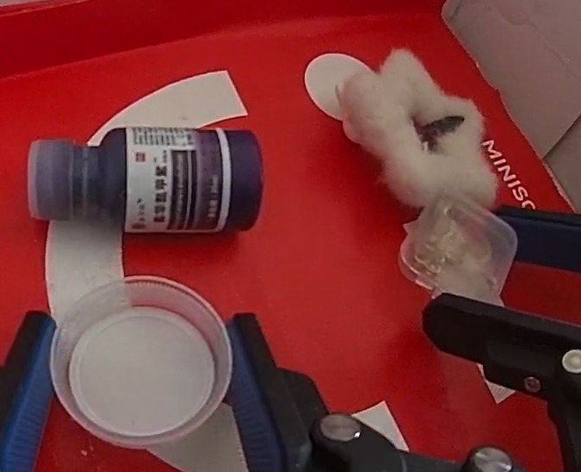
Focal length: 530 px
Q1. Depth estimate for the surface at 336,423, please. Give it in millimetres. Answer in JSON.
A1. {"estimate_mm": 86}

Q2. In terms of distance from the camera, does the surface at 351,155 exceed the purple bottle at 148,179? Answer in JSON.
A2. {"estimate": true}

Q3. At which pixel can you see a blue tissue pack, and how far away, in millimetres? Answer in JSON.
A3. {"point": null, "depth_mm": null}

